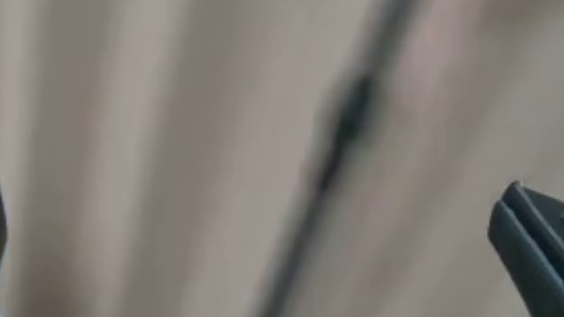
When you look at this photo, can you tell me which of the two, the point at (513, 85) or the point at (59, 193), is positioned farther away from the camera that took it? The point at (59, 193)
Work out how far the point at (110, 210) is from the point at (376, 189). Around 37.9 cm
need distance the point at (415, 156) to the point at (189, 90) Around 28.5 cm
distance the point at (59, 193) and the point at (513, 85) Around 60.5 cm
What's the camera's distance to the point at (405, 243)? Around 89.9 cm
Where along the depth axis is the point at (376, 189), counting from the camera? Around 85.6 cm
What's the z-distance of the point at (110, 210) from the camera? Around 96.0 cm
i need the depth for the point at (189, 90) Around 84.5 cm
